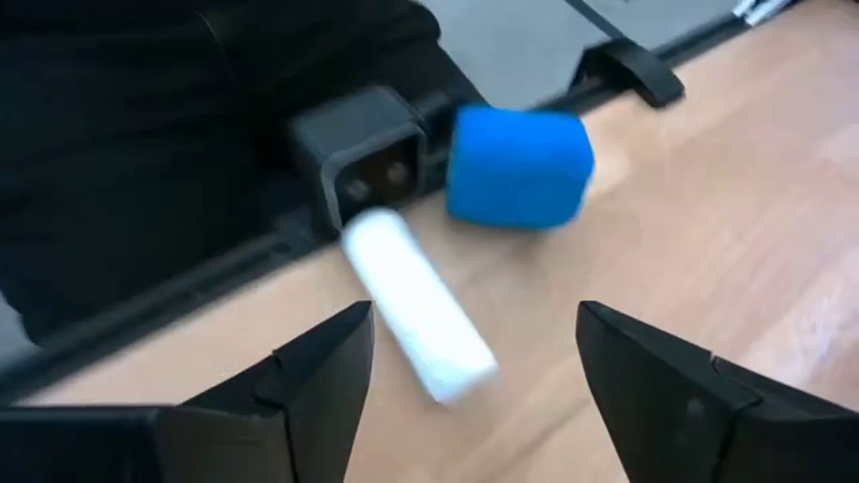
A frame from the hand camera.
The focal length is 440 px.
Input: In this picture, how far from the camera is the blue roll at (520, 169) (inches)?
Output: Approximately 6.9 in.
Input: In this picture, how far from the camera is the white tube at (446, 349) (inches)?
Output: Approximately 5.7 in.
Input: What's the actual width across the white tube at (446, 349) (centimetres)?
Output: Approximately 2.5 cm.
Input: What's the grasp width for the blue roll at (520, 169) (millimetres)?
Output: Approximately 56 mm.
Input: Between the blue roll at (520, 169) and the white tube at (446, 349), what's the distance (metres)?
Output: Approximately 0.078 m.
